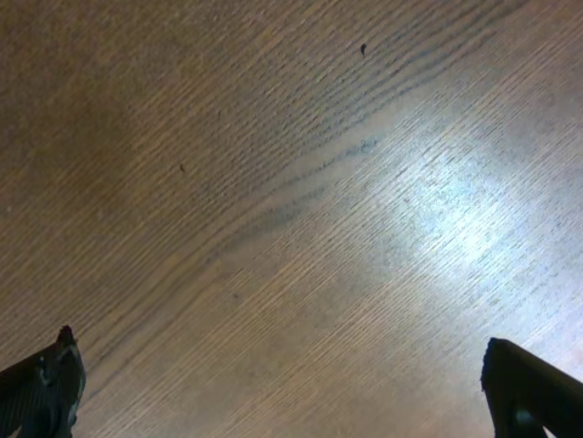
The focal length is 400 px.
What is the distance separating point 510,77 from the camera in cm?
20.1

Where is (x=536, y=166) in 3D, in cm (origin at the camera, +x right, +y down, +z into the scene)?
(13.6, -2.9, 22.4)

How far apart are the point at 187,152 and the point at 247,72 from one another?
42mm

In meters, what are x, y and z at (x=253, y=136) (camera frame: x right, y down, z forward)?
(-0.017, -0.036, 0.174)

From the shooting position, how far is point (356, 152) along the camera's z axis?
0.626 ft

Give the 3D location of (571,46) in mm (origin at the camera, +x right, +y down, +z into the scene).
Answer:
(143, -88, 206)

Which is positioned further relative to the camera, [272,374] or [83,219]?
[272,374]

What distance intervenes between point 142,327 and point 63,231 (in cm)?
5.9

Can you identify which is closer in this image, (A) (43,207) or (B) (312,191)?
(A) (43,207)

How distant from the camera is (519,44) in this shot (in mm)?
197

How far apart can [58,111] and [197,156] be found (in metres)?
0.06

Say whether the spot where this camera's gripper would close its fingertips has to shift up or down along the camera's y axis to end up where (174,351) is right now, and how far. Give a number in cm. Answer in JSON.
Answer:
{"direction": "down", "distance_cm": 3.2}

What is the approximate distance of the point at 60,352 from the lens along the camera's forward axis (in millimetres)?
83

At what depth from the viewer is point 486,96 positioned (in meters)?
0.20

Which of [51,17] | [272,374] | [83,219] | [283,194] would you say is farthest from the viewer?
[272,374]

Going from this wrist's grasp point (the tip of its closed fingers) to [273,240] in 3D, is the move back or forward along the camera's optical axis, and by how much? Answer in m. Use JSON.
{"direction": "forward", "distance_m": 0.098}

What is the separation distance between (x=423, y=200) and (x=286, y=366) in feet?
0.39

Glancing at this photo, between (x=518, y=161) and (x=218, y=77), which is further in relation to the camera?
(x=518, y=161)

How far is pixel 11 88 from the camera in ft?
0.47

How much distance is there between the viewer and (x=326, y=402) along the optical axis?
0.776ft

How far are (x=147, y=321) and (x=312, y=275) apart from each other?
8.5 centimetres

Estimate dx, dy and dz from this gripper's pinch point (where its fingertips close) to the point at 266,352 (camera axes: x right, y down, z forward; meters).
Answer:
(-0.009, 0.037, 0.118)

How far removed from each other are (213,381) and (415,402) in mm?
136

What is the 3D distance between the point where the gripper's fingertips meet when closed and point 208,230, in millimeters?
98

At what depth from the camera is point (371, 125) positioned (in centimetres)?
18.8

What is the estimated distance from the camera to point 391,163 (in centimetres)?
19.8

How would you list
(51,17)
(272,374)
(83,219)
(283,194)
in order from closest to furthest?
(51,17)
(83,219)
(283,194)
(272,374)
